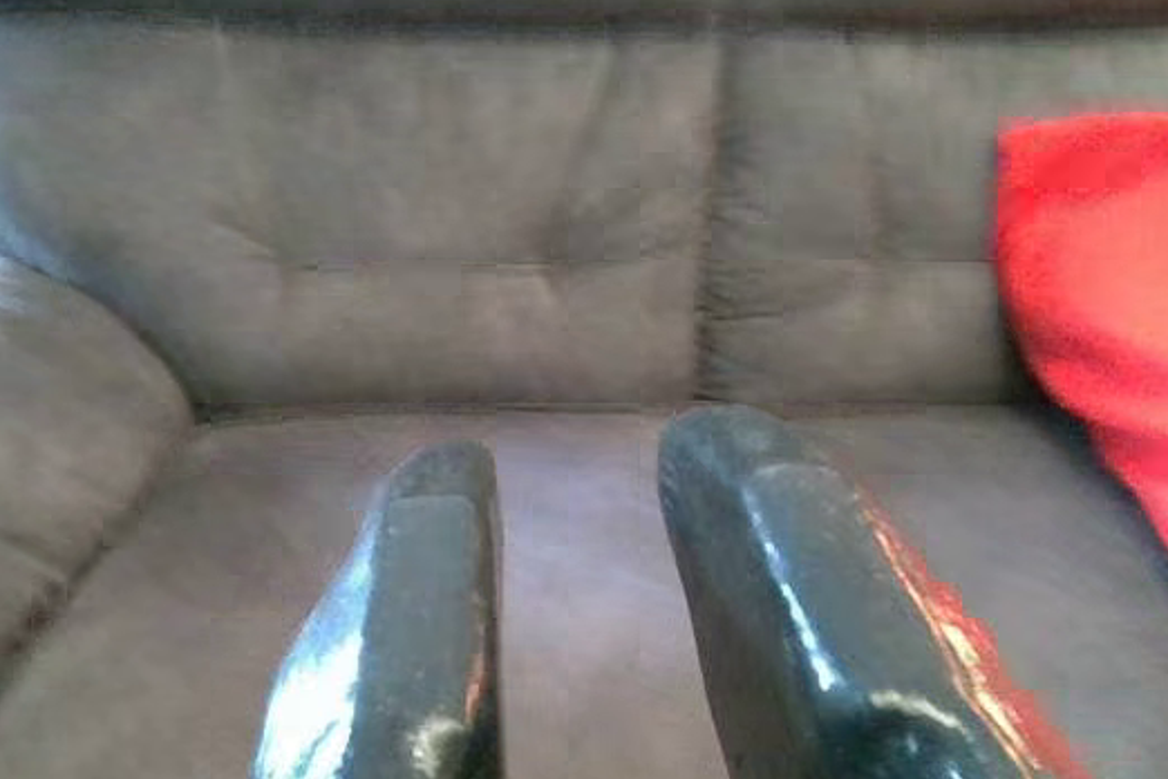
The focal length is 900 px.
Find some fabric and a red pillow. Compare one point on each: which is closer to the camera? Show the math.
Fabric: at (851, 287), depth ≈ 78.4 cm
Red pillow: at (1131, 274), depth ≈ 65.8 cm
Comparison: 65.8 < 78.4
Closer: red pillow
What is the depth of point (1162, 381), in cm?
57.9
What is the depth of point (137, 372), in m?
0.716
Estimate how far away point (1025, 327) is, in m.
0.730
